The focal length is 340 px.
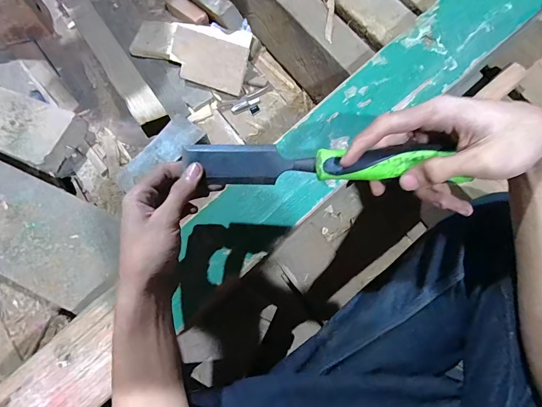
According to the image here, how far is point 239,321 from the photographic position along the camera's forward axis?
48.2cm

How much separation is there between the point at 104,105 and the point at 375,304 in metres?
0.604

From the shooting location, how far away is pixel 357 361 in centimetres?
39.3

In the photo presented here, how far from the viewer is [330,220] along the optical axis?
22.41 inches

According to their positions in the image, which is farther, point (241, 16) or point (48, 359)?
point (241, 16)

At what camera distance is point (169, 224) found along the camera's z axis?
283 mm

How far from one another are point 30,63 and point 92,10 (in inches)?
6.51

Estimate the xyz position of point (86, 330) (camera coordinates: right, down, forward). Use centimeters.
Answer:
(-21.9, 15.1, 40.8)

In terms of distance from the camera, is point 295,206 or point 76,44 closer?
point 295,206

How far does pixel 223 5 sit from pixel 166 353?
610 mm

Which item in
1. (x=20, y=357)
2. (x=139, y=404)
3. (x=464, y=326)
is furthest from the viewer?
(x=20, y=357)

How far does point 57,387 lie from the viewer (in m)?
0.395

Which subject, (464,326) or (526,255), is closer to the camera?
(526,255)

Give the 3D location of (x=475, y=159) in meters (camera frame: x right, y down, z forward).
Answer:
(0.141, -0.031, 0.236)

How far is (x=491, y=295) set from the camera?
34.3 centimetres

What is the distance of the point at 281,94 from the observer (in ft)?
2.126

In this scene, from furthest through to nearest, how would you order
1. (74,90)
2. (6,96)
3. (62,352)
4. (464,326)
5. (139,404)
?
(74,90)
(6,96)
(62,352)
(464,326)
(139,404)

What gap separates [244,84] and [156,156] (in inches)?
8.36

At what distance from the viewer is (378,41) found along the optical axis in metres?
0.522

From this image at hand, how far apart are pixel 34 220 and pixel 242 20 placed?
20.24 inches

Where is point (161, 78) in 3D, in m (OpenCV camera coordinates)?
(-0.208, -0.237, 0.651)

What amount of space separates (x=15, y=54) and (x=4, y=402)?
0.683m

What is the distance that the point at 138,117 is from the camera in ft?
1.993
